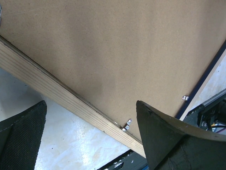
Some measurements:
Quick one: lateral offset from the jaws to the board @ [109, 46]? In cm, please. right: 1.9
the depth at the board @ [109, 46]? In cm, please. 16.7
